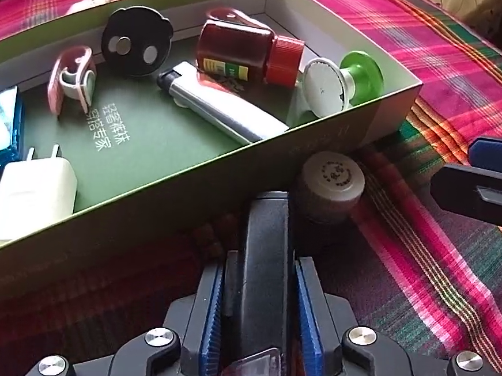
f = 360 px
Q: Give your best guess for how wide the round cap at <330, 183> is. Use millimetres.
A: Maybe 26 millimetres.
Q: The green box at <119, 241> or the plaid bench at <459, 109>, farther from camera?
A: The plaid bench.
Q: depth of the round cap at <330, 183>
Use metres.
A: Looks like 0.138 metres.
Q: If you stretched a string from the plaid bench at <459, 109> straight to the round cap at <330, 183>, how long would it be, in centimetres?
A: Looks like 14.3 centimetres.
